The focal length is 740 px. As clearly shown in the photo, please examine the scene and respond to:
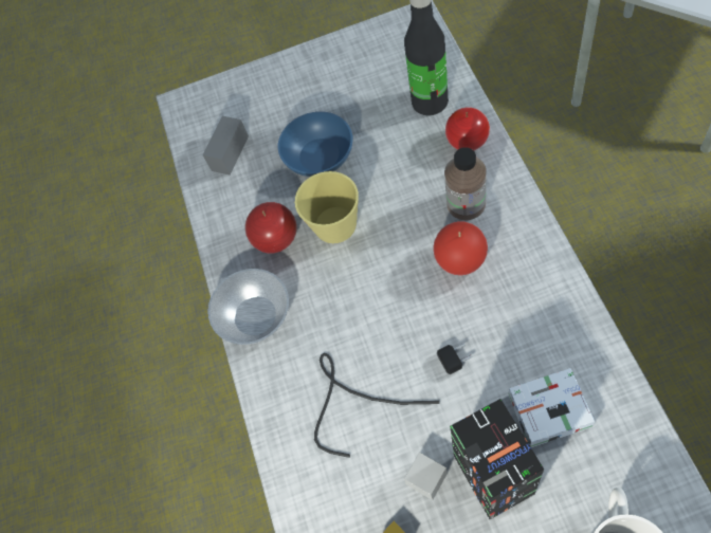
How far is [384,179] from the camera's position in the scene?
3.776 ft

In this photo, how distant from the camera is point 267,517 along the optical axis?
1.766 meters

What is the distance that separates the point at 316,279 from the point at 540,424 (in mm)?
376

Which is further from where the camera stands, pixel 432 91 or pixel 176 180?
pixel 176 180

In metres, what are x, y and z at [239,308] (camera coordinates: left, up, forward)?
(0.168, -0.061, 1.081)

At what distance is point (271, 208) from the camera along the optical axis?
1075 millimetres

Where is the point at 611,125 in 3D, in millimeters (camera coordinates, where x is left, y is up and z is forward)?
(-732, 405, 2121)

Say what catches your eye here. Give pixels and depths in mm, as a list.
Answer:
- cube (425, 476): 902 mm
- box (495, 458): 789 mm
- charger (451, 359): 984 mm

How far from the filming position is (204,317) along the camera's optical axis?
2033mm

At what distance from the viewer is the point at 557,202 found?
2.034m

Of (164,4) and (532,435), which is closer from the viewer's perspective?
(532,435)

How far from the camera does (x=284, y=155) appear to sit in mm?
1166

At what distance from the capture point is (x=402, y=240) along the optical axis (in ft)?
3.600

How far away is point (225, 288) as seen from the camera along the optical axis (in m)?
1.070

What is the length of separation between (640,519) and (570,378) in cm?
20.7

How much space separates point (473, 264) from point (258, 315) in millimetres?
314

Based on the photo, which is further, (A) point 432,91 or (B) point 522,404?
(A) point 432,91

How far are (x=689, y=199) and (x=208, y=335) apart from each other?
133.9cm
